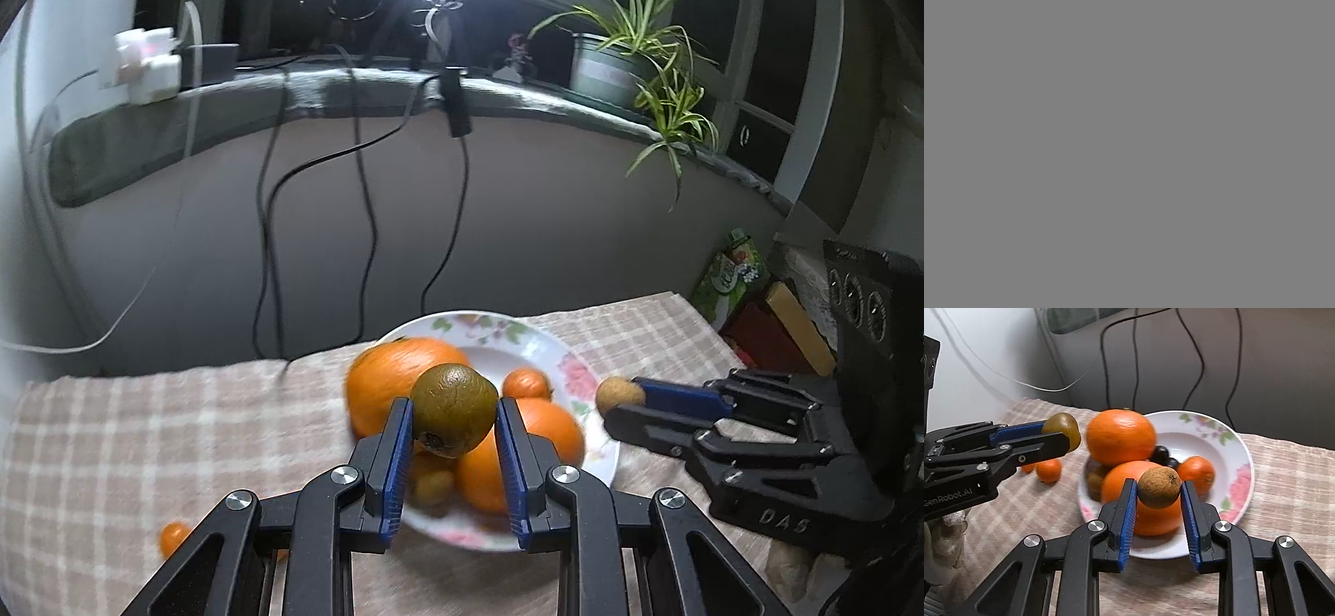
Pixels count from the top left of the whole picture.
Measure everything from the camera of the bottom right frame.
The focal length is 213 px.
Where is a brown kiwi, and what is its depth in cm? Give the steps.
Position in the image: (1159, 487)
Endpoints: (1159, 466), (1160, 508)
Span in the image = sqrt((1160 - 1159)^2 + (508 - 466)^2) = 42 px
Real span: about 2.4 cm
Distance = focal length * real span / span in the image = 213 * 2.4 / 42 = 12.2 cm
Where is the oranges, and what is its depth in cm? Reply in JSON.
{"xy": [1121, 437], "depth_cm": 18.6}
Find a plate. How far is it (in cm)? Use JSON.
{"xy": [1241, 452], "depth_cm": 20.4}
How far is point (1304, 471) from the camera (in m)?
0.201
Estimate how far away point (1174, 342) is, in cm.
36.0
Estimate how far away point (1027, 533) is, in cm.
20.2
